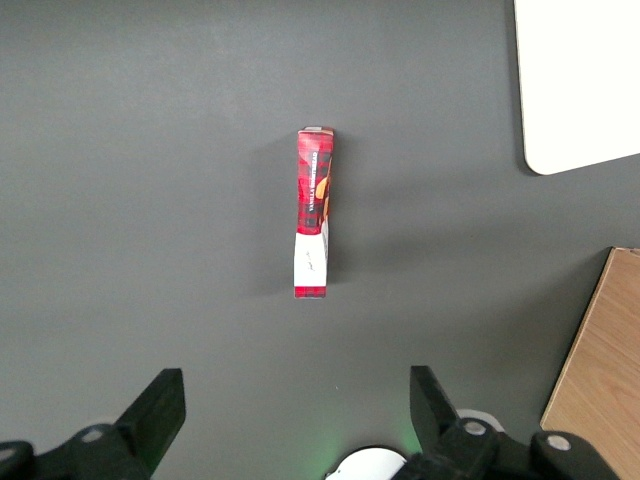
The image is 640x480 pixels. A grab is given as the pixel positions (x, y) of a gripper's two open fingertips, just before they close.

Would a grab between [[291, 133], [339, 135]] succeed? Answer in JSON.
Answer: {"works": false, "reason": "off_balance"}

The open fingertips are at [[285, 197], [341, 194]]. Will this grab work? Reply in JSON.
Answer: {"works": true}

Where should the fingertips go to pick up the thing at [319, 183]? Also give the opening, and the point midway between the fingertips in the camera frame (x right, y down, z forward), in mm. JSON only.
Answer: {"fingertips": [[290, 216], [334, 217]], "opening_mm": 60, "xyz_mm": [-14, -38, 521]}

